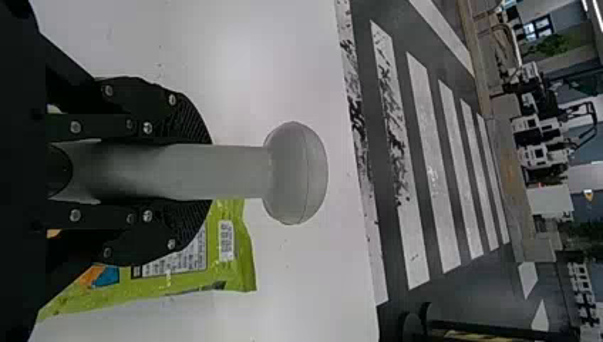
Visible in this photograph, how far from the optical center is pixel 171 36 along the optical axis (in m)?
0.373

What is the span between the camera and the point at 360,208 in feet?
1.950

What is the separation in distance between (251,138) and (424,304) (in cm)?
246.7

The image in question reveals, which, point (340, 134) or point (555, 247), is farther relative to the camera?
point (555, 247)

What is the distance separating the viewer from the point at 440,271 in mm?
2754

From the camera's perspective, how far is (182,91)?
1.208 feet

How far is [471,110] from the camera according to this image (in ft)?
16.616

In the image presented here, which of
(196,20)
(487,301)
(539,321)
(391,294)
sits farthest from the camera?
(539,321)

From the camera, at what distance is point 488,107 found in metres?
5.703

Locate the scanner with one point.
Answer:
[297,173]

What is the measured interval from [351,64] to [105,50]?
2.153 m

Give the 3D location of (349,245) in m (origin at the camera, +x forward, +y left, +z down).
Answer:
(0.542, -0.075, 0.134)

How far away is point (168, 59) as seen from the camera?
1.192 feet

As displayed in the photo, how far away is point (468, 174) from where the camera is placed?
411.6 centimetres

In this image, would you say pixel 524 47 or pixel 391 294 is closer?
pixel 391 294

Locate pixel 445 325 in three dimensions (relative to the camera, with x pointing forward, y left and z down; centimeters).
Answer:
(230.5, -104.9, 117.2)

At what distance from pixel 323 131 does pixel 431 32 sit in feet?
14.324

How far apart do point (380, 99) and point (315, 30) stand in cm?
204.6
